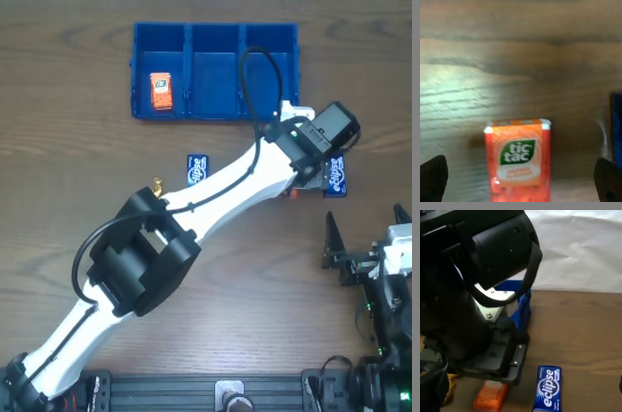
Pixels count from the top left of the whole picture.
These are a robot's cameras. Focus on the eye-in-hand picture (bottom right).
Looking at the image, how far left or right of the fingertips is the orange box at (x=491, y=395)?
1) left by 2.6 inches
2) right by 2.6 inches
1
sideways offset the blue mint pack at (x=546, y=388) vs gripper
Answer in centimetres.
Right by 1.2 centimetres
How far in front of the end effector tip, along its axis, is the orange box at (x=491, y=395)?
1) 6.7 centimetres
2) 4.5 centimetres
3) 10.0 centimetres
3
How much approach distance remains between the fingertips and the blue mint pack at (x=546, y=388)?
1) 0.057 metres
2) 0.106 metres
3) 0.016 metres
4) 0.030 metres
2
